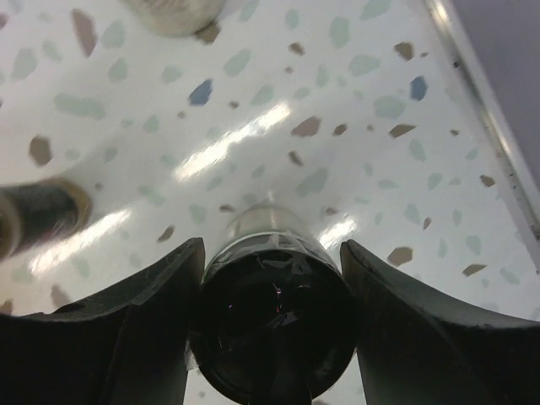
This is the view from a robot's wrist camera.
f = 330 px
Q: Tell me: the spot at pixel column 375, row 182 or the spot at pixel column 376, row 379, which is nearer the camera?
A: The spot at pixel column 376, row 379.
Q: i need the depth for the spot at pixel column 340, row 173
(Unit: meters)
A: 0.230 m.
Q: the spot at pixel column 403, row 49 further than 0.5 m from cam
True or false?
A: False.
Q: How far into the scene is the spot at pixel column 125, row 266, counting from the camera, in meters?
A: 0.228 m.
